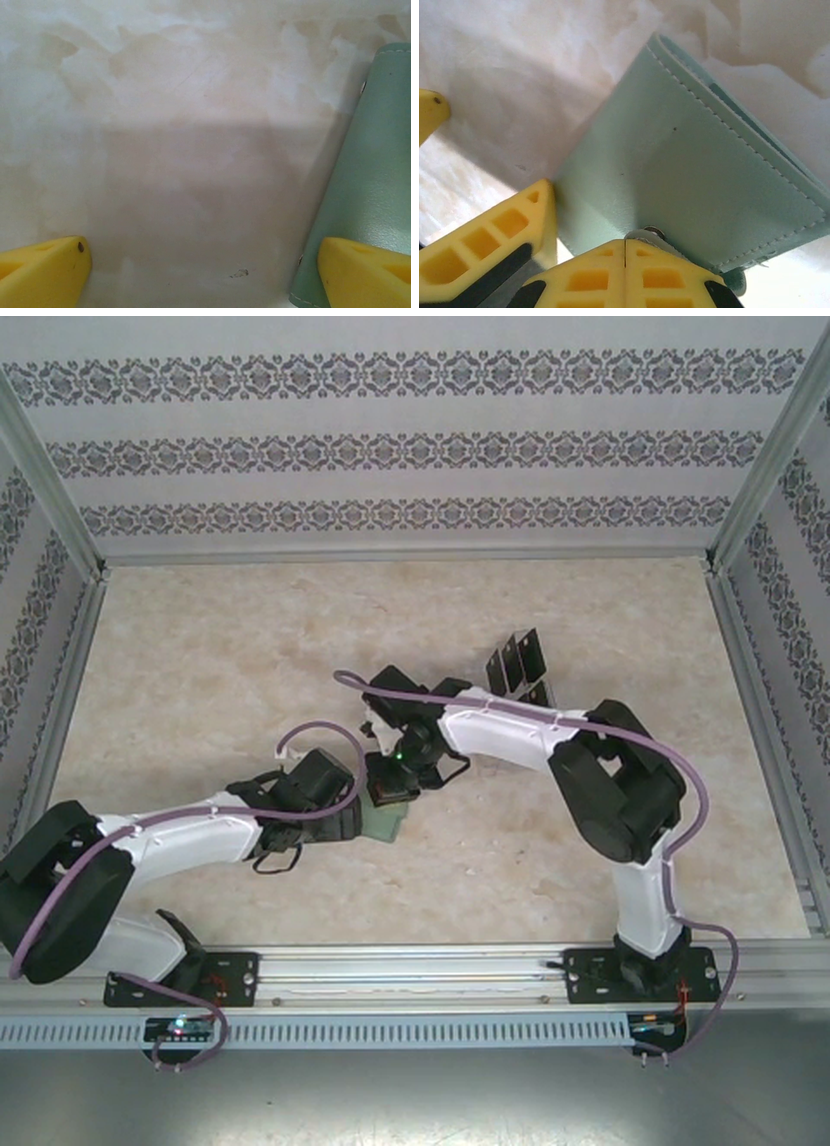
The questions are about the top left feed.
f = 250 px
**When you look at this picture and think about how far things are from the camera, which would you say is nearer, the card holder located at (379,173) or pixel (21,288)?
A. pixel (21,288)
B. the card holder located at (379,173)**
A

**Report the depth value at pixel (186,285).
A. 97 mm
B. 64 mm**
A

**Pixel (16,253) is how far from the camera?
A. 337 mm
B. 74 mm
C. 158 mm**
B

**Guess how far pixel (37,63) is from the lens.
A. 91 mm
B. 210 mm
C. 138 mm**
A

**What is the depth value of pixel (215,185)?
A. 98 mm
B. 50 mm**
A

**How far into the scene is pixel (219,44), counting from the camera?
A. 64 mm
B. 98 mm**
B

